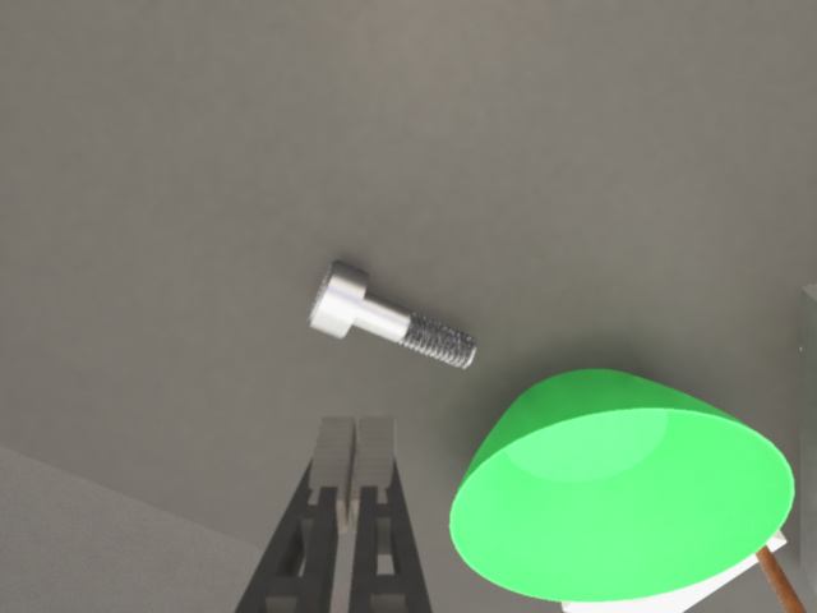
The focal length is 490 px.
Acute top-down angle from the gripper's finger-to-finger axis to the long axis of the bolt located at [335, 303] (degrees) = 26 degrees
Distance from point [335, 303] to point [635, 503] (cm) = 20.9 cm
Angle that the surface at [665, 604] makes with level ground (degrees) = 0 degrees
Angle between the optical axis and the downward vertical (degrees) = 34 degrees
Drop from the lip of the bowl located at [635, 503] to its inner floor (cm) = 5.3 cm
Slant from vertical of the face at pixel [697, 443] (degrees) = 32 degrees
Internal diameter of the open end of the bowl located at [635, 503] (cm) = 14.4 cm
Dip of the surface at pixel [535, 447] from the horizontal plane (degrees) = 0 degrees
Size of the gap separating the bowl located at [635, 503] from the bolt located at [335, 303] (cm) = 3.0 cm
